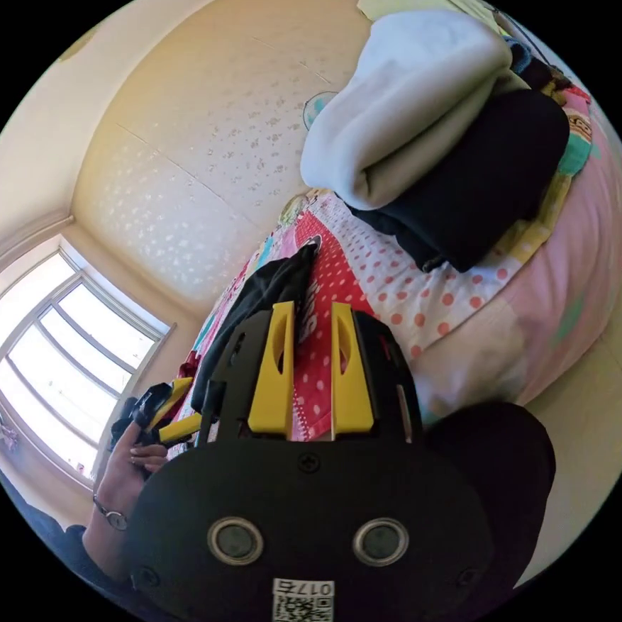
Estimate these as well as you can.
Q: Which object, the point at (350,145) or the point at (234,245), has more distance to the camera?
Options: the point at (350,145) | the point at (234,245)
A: the point at (234,245)
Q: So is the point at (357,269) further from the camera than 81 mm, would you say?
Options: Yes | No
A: Yes
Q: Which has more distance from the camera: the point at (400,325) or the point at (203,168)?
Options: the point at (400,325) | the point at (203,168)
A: the point at (203,168)
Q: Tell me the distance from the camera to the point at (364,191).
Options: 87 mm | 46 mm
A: 87 mm
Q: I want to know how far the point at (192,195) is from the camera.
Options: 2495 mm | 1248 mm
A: 1248 mm
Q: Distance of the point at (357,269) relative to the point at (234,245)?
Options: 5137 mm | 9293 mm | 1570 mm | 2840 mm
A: 1570 mm
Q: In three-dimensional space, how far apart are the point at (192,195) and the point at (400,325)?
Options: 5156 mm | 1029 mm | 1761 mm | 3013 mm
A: 1761 mm
